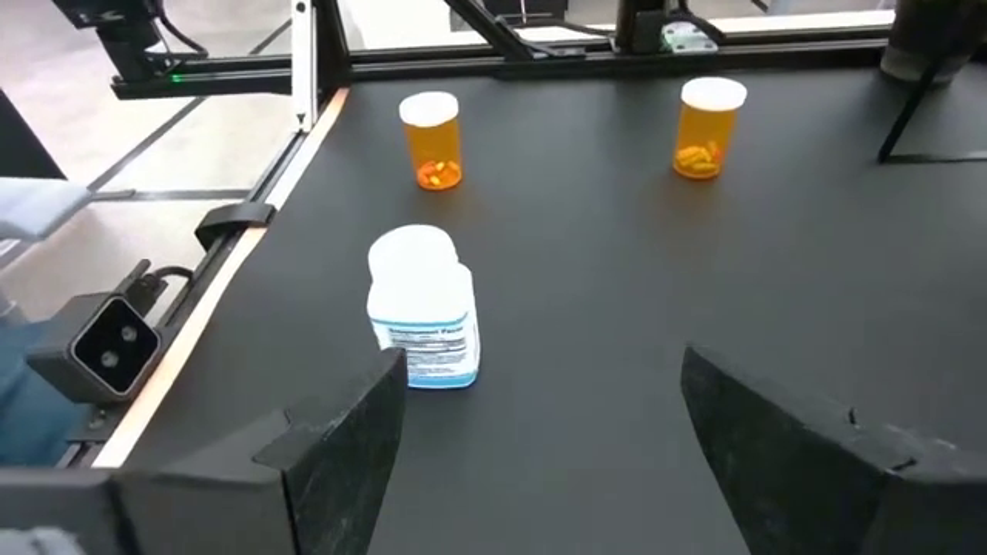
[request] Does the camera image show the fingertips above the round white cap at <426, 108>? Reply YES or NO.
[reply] NO.
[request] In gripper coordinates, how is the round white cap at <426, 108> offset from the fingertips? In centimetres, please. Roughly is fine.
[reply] Left by 6cm, up by 4cm, forward by 31cm.
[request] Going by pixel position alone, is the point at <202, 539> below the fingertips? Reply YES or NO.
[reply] YES.
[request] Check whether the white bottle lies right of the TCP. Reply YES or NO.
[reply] NO.
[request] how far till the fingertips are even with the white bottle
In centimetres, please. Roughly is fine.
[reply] 12cm.
